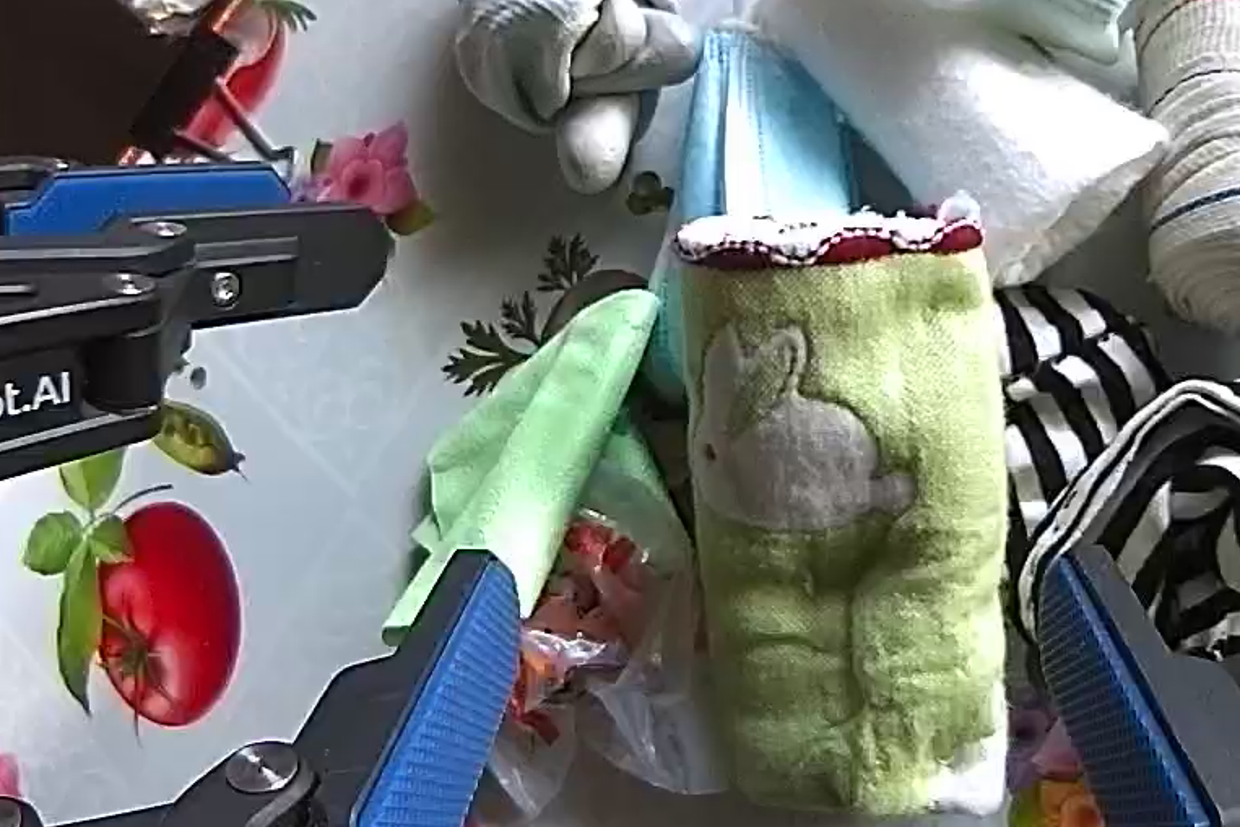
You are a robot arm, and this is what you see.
To find the striped cloth at pixel <1219, 489> in a copy of this photo flipped top-to-bottom, should you look on the left or right?
right
Is a small leftward camera yaw a good way to centre the striped cloth at pixel <1219, 489>?
no
